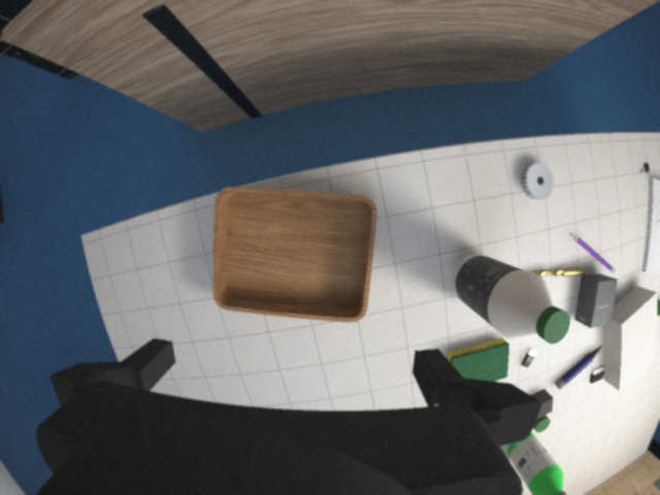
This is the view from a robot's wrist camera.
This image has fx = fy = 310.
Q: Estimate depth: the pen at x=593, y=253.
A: Maybe 36.4 cm.
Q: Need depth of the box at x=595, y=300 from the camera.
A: The camera is 34.0 cm from the box at x=595, y=300.
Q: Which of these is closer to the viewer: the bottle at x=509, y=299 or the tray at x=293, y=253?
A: The closer one is the bottle.
